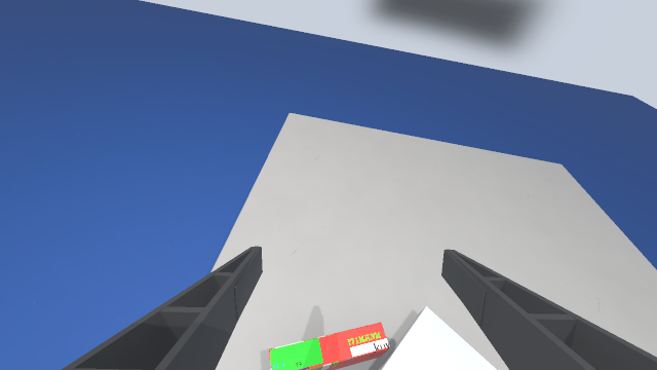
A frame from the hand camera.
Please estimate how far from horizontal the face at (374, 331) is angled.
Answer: 0 degrees.
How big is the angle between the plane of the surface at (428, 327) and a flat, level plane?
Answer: 0 degrees.
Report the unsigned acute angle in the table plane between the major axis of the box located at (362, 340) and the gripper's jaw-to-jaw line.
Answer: 15 degrees.
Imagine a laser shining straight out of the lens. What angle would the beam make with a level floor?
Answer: 43 degrees.
